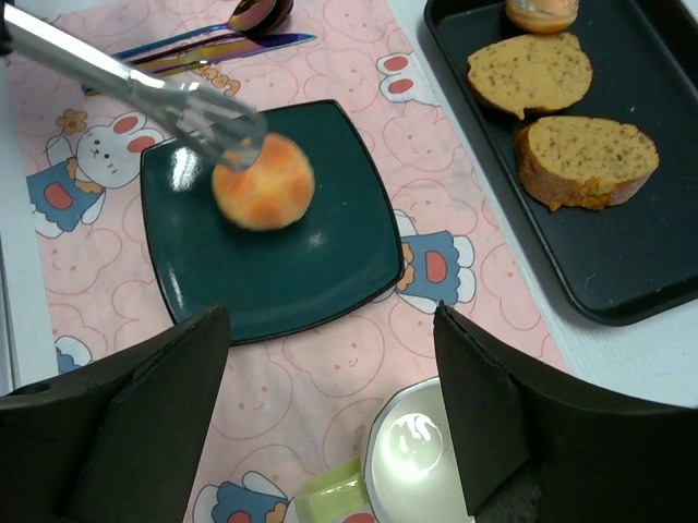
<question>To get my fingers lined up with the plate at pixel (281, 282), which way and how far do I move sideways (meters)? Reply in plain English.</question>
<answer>To line the gripper up with the plate at pixel (281, 282), it needs to move 0.045m left.</answer>
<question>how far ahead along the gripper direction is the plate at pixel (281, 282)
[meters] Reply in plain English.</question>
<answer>Along the tool axis, the plate at pixel (281, 282) sits beyond the tool tip by 0.111m.</answer>
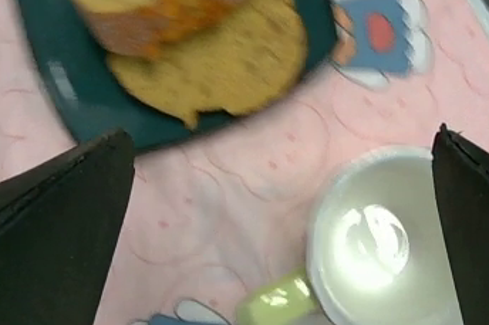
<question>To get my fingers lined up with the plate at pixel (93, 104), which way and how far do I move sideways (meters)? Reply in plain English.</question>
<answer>To line the gripper up with the plate at pixel (93, 104), it needs to move 0.123m left.</answer>
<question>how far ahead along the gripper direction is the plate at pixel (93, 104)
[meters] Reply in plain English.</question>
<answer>Along the tool axis, the plate at pixel (93, 104) sits beyond the tool tip by 0.119m.</answer>
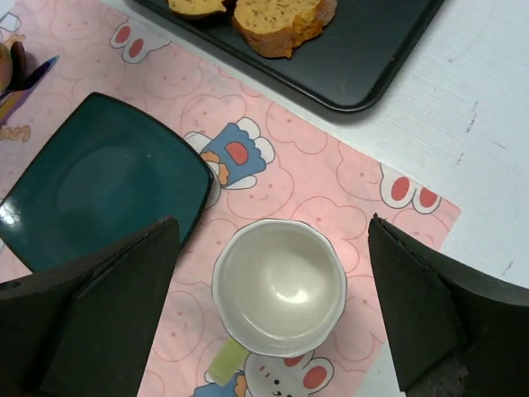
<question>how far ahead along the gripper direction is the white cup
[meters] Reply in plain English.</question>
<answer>Along the tool axis, the white cup sits beyond the tool tip by 0.048m.</answer>
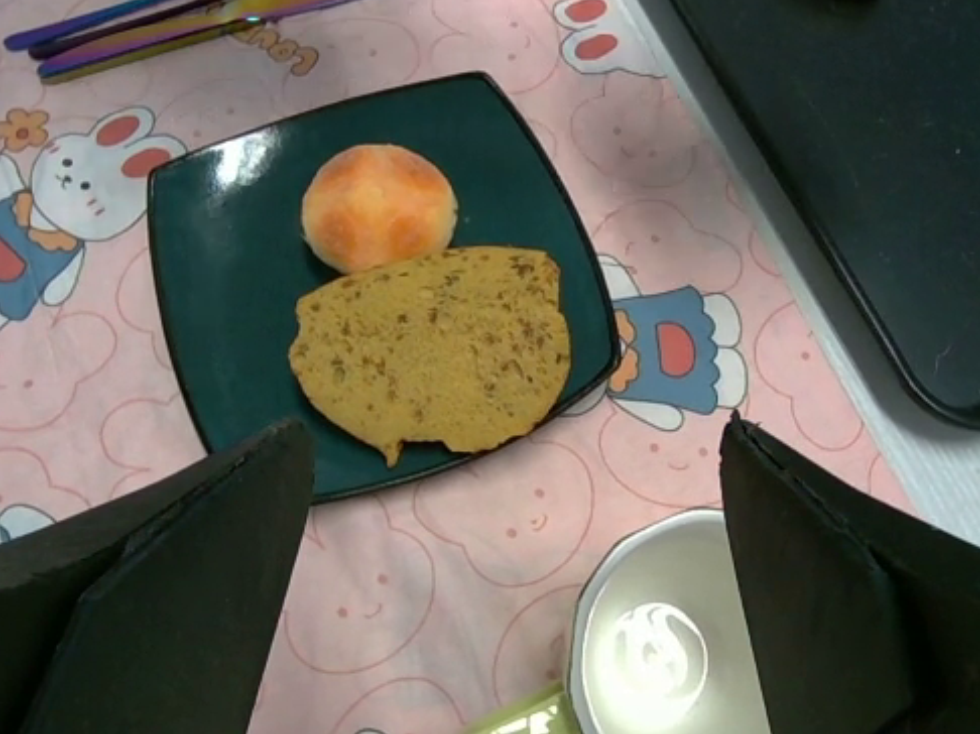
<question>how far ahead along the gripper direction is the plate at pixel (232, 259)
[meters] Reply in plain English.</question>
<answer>Along the tool axis, the plate at pixel (232, 259) sits beyond the tool tip by 0.169m.</answer>
